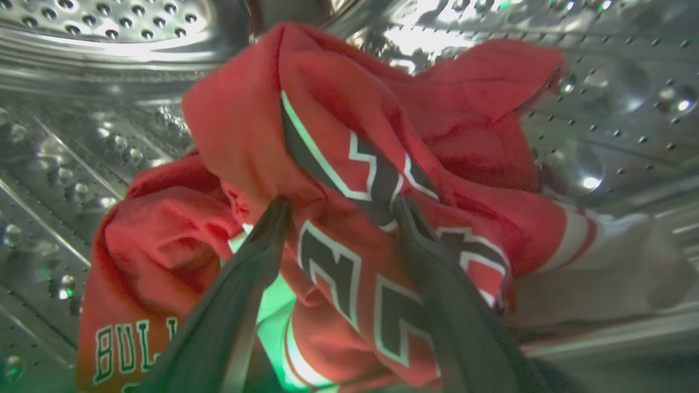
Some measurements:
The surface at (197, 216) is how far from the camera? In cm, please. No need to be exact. 15 cm from the camera.
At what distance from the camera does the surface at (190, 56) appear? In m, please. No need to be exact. About 0.26 m from the camera.
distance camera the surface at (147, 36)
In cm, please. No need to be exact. Around 24 cm.
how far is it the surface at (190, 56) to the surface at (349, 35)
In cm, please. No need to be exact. Estimated: 16 cm.
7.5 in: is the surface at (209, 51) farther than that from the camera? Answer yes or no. yes
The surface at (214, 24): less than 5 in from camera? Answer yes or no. no
